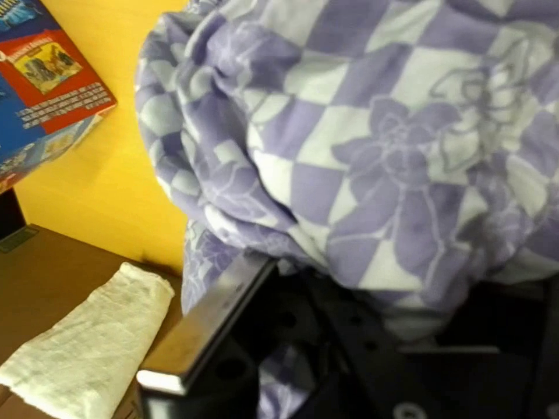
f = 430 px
(1) What's the camera's distance to the spot at (72, 324)? Use cm.
Solution: Approx. 65.1 centimetres
(2) Which is farther out, the spot at (136, 214) or the spot at (43, 397)?
Solution: The spot at (136, 214)
(3) Estimate the distance from the camera to the spot at (14, 298). Use cm.
Solution: Approx. 73.2 centimetres
(4) distance from the spot at (72, 324) to the spot at (161, 310)? Use cm.
Solution: Approx. 12.4 centimetres
(5) Determine whether the spot at (119, 51) or the spot at (161, 310) is closer to the camera.
Solution: The spot at (119, 51)
